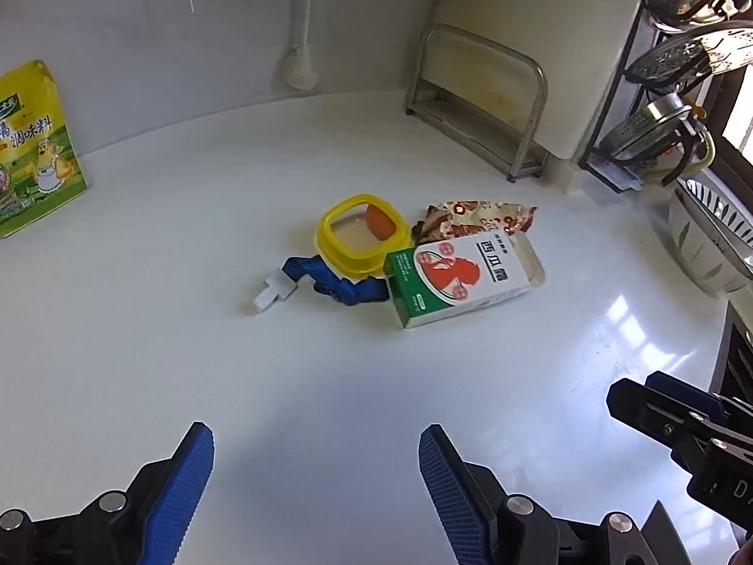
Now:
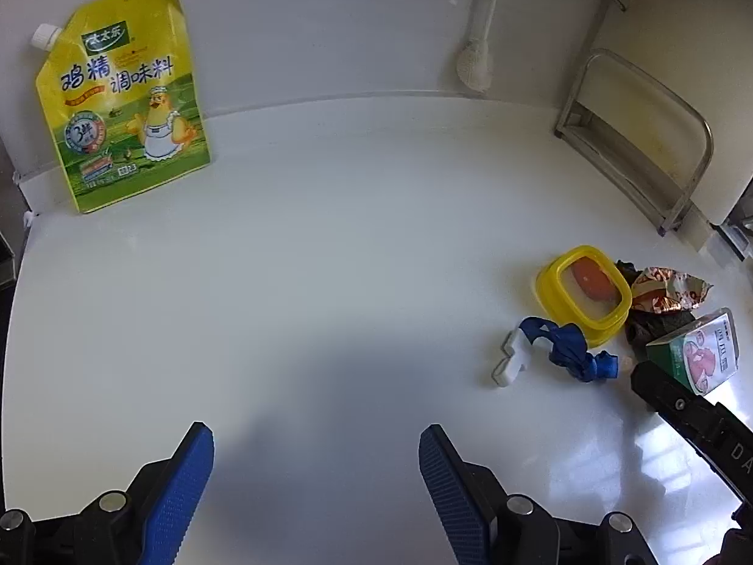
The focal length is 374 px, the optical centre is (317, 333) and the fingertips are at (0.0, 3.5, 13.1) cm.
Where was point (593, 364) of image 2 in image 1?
[348, 287]
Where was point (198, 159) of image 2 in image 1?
[78, 188]
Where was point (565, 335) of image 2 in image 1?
[312, 266]
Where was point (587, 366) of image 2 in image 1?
[339, 288]
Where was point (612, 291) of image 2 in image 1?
[391, 227]
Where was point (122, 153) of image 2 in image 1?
[23, 190]
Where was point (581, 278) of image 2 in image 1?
[370, 223]
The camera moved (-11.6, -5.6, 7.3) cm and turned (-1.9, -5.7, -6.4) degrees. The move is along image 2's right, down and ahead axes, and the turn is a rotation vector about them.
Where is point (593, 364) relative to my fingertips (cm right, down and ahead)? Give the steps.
Match in image 1: (348, 287)
Lens distortion: too large to triangulate
Depth: about 18.0 cm
Right of the camera: about 16.7 cm
Down from the camera: about 1.9 cm
Offset = (right, down, depth) - fingertips = (16.7, 1.9, 18.0) - (0.0, 3.5, 13.1) = (16.7, -1.6, 4.9) cm
Would the fingertips close on that exact spot? no
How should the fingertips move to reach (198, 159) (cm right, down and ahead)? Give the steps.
Match in image 1: (78, 188)
Lens distortion: too large to triangulate
Depth: about 28.8 cm
Right of the camera: about -10.2 cm
Down from the camera: about -15.1 cm
Offset = (right, down, depth) - fingertips = (-10.2, -15.1, 28.8) - (0.0, 3.5, 13.1) = (-10.2, -18.6, 15.7) cm
Would the fingertips close on that exact spot? no
